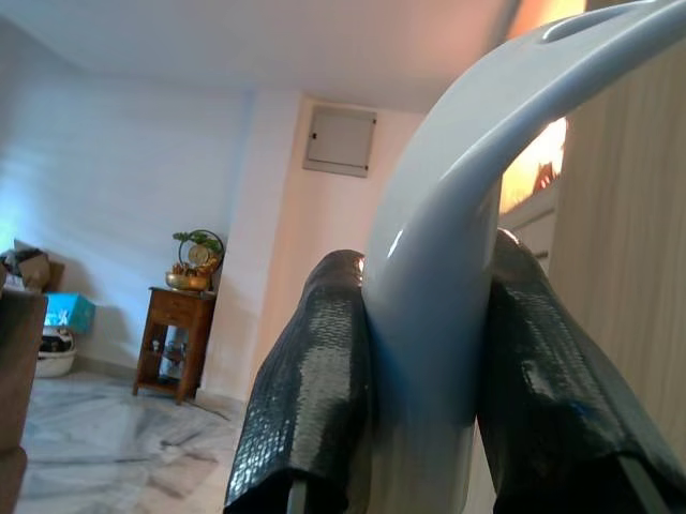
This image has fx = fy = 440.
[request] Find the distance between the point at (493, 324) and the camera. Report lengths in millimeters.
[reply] approximately 67 mm
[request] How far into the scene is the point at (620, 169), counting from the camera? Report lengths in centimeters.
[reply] approximately 87.6 cm
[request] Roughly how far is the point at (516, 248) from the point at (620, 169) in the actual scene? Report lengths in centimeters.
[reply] approximately 96.8 cm
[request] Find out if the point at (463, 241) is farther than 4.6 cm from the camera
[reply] yes
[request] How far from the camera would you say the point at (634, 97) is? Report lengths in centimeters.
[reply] approximately 88.2 cm
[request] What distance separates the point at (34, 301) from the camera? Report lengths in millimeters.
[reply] approximately 996 mm
